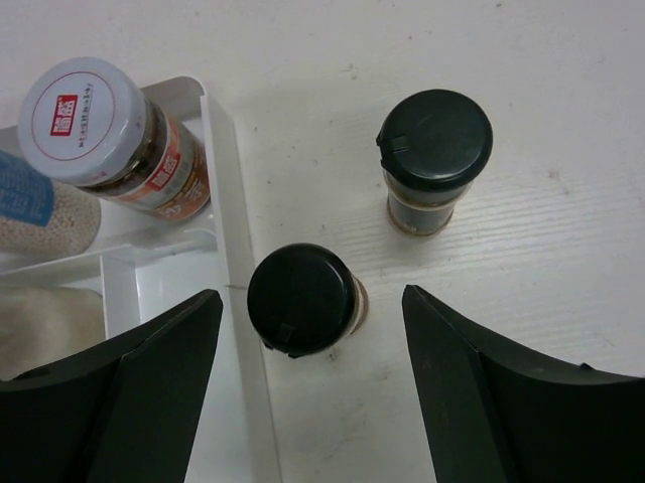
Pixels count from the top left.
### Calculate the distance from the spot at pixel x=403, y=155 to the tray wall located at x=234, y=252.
122 mm

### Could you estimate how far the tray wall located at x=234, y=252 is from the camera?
230 mm

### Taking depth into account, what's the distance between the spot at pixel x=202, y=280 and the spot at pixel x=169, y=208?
50 mm

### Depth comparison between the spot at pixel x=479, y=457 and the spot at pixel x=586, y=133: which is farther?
The spot at pixel x=586, y=133

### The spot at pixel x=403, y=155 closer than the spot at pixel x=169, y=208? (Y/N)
Y

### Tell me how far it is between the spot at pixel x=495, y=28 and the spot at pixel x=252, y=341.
254 mm

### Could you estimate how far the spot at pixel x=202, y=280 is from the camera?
257 mm

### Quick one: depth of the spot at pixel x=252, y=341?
235 mm

